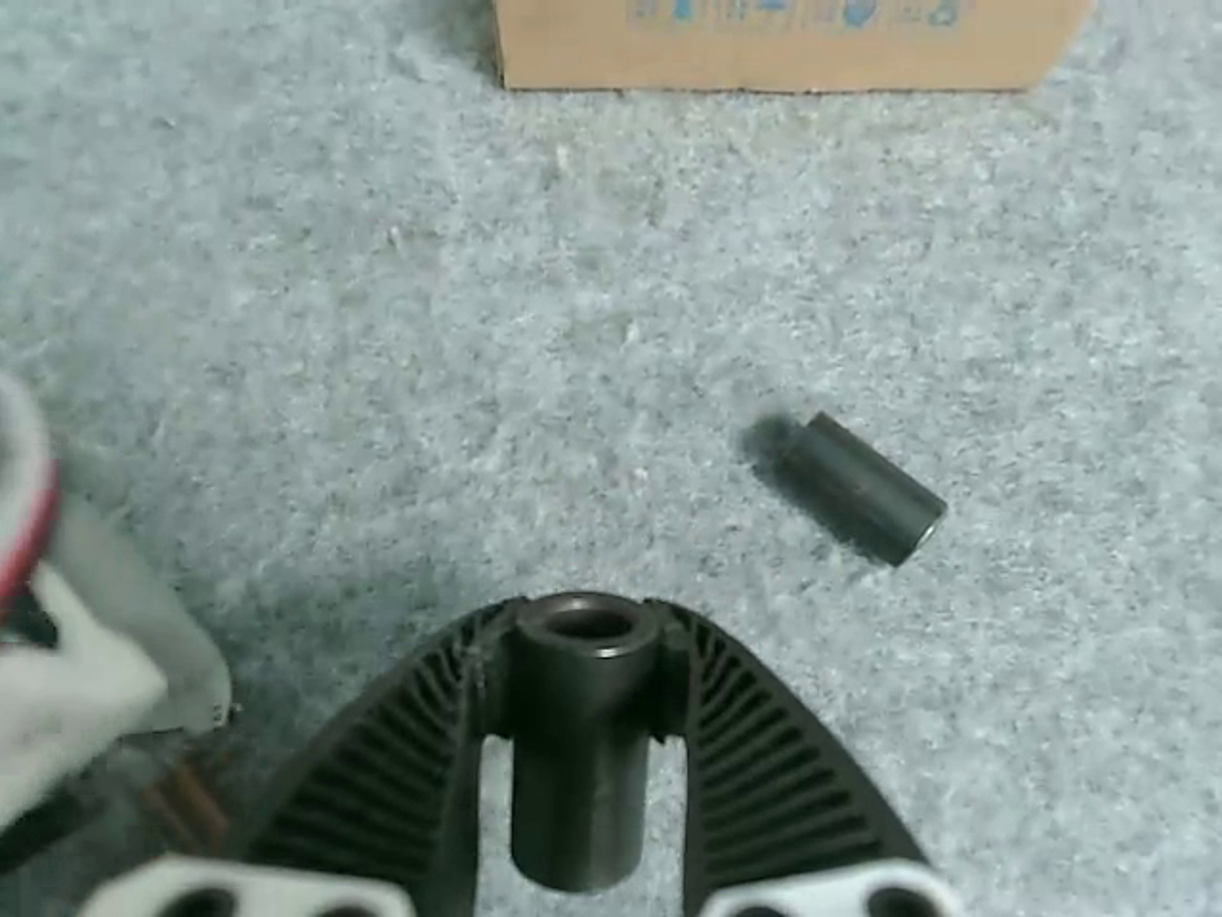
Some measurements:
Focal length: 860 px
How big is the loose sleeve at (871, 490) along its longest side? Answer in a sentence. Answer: The longest visible dimension of the loose sleeve at (871, 490) is 35 mm.
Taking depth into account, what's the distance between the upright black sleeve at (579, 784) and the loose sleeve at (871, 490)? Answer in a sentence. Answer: The straight-line distance between the upright black sleeve at (579, 784) and the loose sleeve at (871, 490) is 93 mm.
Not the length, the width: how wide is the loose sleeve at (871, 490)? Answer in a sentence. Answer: Side to side, the width of the loose sleeve at (871, 490) is about 20 mm.
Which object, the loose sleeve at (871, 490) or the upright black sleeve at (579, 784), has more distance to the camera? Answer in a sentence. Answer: When the loose sleeve at (871, 490) and the upright black sleeve at (579, 784) are compared by camera distance, the farther is the loose sleeve.
